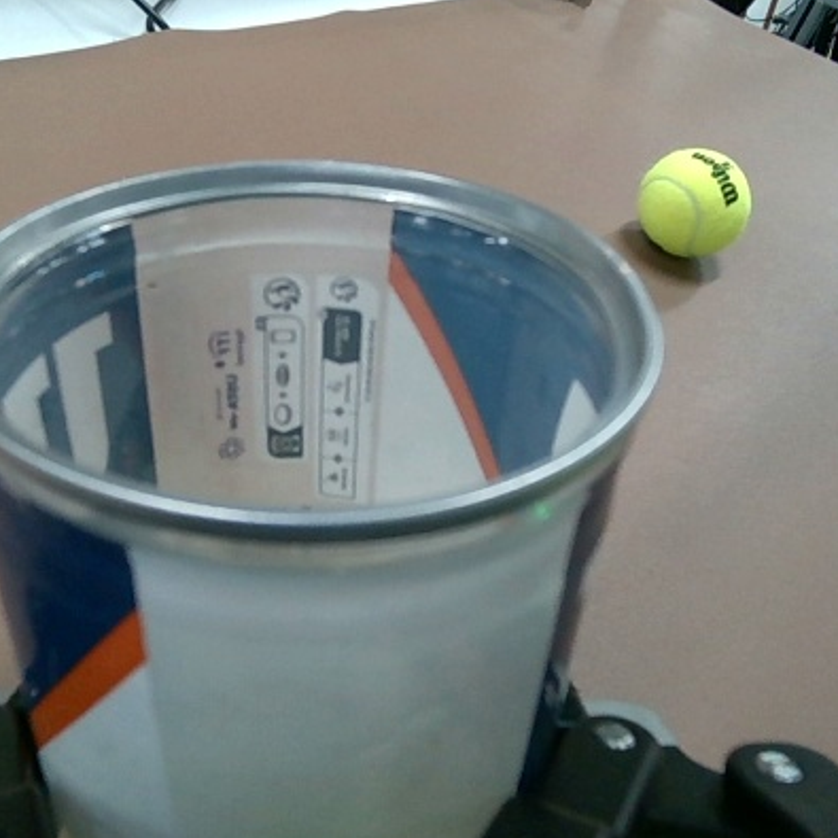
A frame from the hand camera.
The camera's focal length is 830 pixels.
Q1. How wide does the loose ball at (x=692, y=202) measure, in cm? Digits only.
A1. 6.7

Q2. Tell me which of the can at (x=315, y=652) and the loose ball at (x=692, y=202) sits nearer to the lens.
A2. can

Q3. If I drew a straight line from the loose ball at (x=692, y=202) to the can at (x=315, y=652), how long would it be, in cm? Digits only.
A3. 47.4

